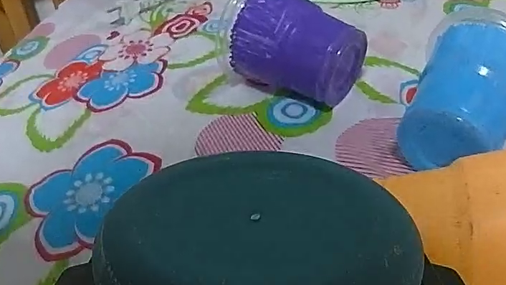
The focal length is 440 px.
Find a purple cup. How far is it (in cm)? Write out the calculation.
Location: (282, 40)
Opposite edges: (224, 13), (359, 73)
Size in the image = sqrt((359 - 224)^2 + (73 - 13)^2) = 148 px
Physical size ≈ 10.0 cm
Distance from the camera = focal length * physical size / size in the image = 440 * 10.0 / 148 = 29.7 cm
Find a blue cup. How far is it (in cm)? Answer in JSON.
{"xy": [480, 79], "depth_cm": 20.4}
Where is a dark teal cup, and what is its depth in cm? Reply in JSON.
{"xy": [257, 283], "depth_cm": 6.7}
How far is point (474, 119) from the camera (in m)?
0.191
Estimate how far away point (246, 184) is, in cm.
9.1
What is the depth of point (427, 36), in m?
0.359
